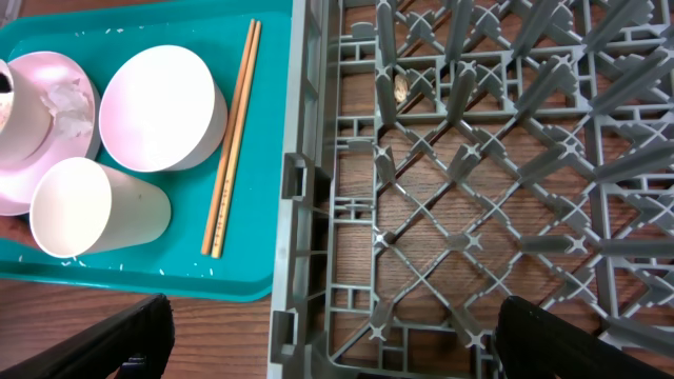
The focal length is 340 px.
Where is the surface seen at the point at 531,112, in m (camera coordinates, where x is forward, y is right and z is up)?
(0.262, 0.153, 0.059)

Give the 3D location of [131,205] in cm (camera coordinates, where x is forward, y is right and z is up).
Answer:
(27.7, -16.5, -1.5)

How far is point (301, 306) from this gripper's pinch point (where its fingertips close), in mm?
136

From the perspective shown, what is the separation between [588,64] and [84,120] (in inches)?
18.94

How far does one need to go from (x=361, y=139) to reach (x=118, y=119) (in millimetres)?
232

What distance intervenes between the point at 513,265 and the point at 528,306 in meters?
0.208

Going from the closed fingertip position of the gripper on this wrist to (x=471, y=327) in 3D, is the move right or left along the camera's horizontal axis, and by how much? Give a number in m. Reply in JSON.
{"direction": "right", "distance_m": 0.082}

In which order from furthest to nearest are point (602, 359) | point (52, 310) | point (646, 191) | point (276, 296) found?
point (52, 310), point (646, 191), point (276, 296), point (602, 359)

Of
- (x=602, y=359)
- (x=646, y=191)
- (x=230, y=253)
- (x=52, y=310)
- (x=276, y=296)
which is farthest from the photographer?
(x=52, y=310)

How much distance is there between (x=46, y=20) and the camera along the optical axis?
407mm

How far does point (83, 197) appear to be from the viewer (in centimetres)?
26.3

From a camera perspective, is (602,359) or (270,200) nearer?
(602,359)

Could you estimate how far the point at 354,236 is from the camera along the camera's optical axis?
0.295 m

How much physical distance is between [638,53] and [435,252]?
223 mm

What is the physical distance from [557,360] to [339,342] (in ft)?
0.770

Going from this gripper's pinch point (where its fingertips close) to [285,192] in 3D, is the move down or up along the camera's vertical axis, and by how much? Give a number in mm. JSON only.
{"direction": "up", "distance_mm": 32}

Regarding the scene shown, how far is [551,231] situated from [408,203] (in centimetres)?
11.1

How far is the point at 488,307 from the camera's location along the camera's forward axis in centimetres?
26.5

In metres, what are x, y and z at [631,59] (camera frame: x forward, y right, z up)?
(0.259, 0.227, 0.098)

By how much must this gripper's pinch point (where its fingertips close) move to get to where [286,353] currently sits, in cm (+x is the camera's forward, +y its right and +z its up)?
(11.1, -2.8, -6.5)

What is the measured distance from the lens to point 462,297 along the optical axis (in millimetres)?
270

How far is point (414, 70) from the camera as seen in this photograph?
0.925ft

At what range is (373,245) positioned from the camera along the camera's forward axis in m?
0.278

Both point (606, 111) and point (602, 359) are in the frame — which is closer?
point (602, 359)

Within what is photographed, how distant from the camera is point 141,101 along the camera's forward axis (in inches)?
13.13

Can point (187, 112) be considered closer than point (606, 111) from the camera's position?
No

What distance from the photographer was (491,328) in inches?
10.34
